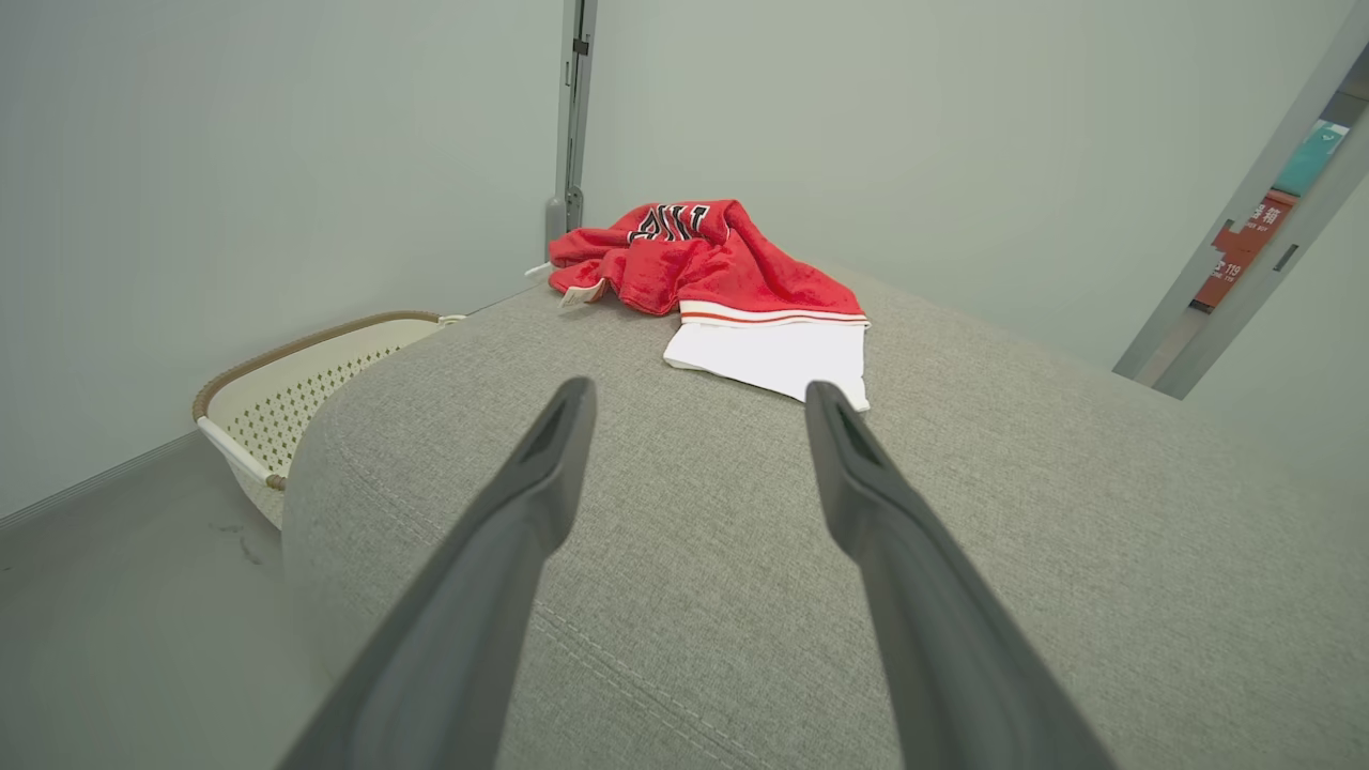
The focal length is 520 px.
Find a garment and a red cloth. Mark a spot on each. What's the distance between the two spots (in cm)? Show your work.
Garment: at (772, 319), depth ≈ 40.6 cm
Red cloth: at (687, 252), depth ≈ 40.0 cm
Difference in the image plane ≈ 8.3 cm
Depth difference = 40.6 − 40.0 = 0.6 cm
Total distance = √(difference in the image plane² + depth difference²) = √(8.3² + 0.6²) = 8.3 cm
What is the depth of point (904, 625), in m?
0.063
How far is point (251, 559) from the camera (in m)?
0.534
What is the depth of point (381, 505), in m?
0.267
